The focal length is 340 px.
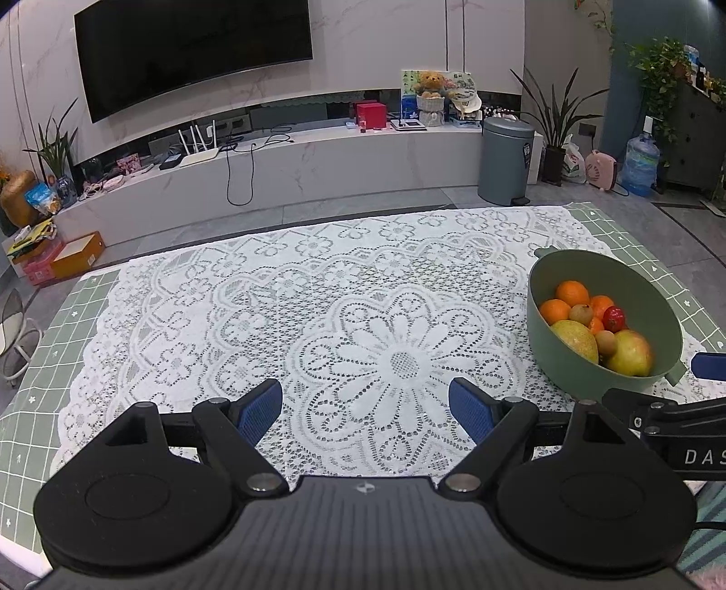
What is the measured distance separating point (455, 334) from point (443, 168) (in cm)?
142.8

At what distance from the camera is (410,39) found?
52.16 inches

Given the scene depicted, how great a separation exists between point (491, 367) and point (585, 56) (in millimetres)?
2294

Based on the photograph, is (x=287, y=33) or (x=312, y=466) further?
(x=287, y=33)

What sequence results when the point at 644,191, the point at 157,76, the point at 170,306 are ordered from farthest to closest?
the point at 644,191, the point at 157,76, the point at 170,306

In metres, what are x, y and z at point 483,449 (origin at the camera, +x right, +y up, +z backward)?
(0.028, -0.035, -0.072)

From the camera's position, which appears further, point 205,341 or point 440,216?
point 440,216

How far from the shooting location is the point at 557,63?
140.7cm

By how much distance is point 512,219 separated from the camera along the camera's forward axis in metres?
0.575

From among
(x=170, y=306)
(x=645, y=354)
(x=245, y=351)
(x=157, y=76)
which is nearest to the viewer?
(x=645, y=354)

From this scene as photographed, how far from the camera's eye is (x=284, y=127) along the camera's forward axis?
159.7 centimetres

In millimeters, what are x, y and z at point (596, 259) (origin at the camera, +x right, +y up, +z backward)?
(289, 55, -349)

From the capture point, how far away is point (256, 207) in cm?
155.2

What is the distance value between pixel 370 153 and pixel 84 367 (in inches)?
56.77

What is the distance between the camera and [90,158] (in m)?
1.365

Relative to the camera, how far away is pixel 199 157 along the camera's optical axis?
4.606ft

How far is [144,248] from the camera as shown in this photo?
1.427m

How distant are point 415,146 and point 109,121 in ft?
5.491

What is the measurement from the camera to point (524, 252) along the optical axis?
1.625 ft

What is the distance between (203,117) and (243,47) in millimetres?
433

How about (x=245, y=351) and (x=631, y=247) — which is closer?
(x=245, y=351)

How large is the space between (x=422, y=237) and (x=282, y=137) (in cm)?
128.9

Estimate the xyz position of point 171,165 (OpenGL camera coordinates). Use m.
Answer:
(-0.961, 0.681, -1.384)
